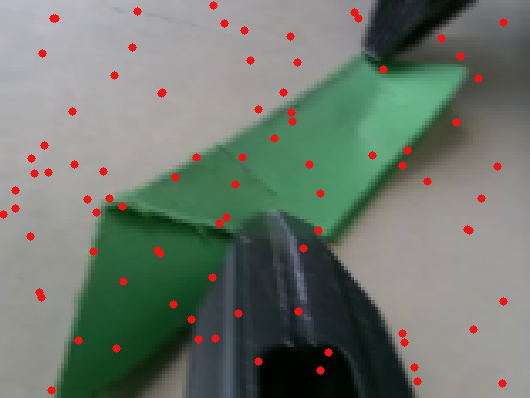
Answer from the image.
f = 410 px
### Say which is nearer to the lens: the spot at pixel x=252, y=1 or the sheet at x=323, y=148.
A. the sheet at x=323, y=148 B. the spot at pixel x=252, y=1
A

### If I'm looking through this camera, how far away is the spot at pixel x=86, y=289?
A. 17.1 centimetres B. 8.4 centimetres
B

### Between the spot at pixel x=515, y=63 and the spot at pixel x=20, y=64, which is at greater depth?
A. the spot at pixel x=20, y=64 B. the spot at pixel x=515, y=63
B

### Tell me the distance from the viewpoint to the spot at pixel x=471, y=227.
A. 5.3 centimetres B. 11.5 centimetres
B

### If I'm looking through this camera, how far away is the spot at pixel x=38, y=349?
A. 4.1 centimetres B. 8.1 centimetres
B

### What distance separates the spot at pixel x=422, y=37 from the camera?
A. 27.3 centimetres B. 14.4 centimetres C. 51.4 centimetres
B

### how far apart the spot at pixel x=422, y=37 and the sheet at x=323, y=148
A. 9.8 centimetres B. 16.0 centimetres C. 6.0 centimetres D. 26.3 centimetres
C

